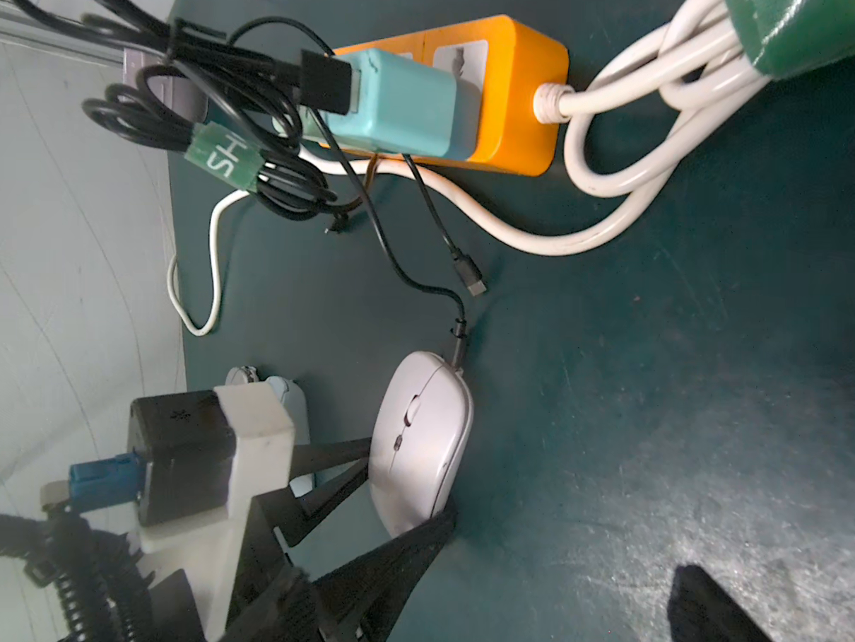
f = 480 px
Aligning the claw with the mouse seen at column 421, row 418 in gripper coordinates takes 1.3 inches to the left and 2.5 inches down.
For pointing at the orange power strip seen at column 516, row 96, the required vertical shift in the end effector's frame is up.
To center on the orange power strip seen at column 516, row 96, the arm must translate right.
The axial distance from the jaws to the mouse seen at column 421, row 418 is 5.5 inches.
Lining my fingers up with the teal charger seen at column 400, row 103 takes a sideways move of 1.2 inches to the left.
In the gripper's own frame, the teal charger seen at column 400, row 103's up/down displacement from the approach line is 3.1 inches up.
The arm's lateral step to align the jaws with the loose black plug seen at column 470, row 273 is 0.3 inches to the left.
